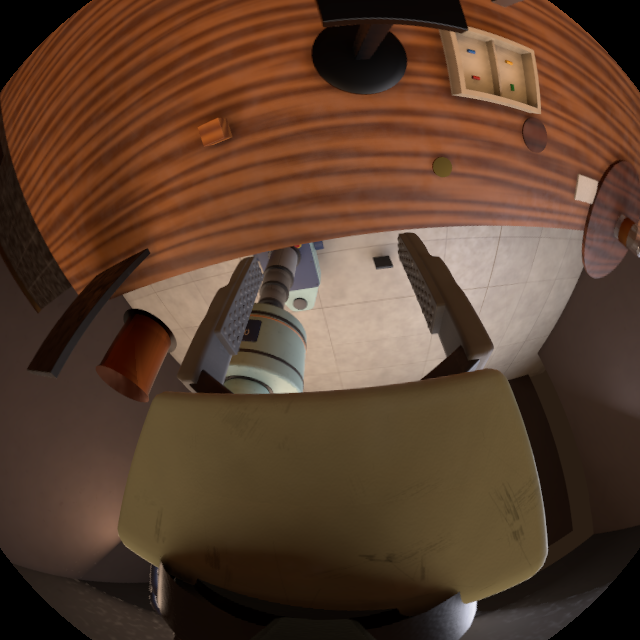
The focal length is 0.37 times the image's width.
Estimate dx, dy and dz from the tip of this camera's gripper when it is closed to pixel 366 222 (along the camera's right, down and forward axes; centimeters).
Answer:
(10.8, -19.9, 40.2)

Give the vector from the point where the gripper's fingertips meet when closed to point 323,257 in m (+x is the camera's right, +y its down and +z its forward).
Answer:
(0.021, -0.402, 1.495)

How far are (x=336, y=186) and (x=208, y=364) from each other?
1.666 feet

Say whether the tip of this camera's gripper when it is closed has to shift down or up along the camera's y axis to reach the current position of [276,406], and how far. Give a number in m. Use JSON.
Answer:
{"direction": "down", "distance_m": 0.053}

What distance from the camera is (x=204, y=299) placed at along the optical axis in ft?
6.256

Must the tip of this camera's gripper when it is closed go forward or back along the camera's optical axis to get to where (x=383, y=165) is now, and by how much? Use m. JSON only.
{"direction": "forward", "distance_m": 0.300}

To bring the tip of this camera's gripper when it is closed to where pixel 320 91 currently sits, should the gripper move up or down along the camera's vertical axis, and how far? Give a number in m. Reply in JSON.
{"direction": "up", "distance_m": 0.420}

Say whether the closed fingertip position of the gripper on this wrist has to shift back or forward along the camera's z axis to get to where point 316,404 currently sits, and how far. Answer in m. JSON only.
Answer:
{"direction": "back", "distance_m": 0.088}

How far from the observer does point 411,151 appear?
0.399 metres

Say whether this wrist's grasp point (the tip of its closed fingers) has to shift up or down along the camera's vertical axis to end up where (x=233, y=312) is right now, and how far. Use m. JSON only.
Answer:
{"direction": "down", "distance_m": 0.034}

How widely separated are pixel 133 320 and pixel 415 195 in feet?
3.735

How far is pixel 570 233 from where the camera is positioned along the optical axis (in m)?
1.200

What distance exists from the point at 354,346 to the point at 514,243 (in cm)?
177.4

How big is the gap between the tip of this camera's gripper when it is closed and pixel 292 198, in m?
0.442

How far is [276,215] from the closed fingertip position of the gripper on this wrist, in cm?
46.0

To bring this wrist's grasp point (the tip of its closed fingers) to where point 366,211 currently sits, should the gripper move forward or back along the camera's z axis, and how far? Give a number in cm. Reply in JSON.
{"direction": "forward", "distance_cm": 38.2}

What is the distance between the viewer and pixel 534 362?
103.44 inches

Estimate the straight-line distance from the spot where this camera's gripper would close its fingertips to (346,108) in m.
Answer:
0.449

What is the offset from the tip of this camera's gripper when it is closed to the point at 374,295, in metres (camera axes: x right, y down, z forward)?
(0.432, -0.159, 1.722)

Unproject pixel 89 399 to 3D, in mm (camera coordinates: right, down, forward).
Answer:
(-2019, 696, 1284)
